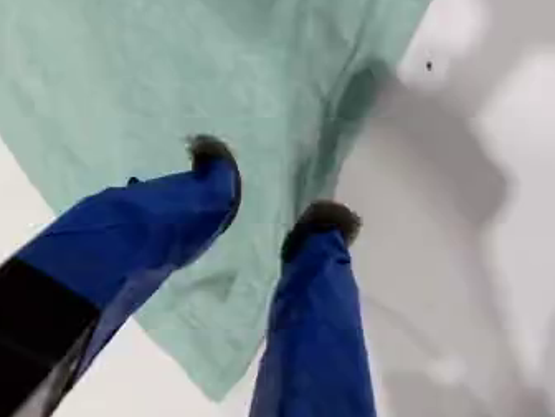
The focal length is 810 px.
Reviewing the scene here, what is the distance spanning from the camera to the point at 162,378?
1.168 feet

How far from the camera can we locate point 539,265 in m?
0.28

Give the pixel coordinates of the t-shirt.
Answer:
[177,28]

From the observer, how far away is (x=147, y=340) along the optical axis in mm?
357

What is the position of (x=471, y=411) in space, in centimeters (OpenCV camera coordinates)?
(7.2, 7.6, 29.7)

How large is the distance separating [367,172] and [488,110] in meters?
0.05

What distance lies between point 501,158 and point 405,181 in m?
0.04

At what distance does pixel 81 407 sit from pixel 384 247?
17.0cm

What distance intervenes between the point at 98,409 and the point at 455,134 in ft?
0.68

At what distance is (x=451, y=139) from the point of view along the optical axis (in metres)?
0.29

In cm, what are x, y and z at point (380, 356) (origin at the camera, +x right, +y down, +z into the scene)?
(4.0, 5.8, 31.2)

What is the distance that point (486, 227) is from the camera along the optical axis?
29.0cm

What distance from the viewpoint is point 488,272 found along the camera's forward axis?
29.1 cm

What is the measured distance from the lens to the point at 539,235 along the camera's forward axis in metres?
0.28

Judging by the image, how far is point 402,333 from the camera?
1.009 ft
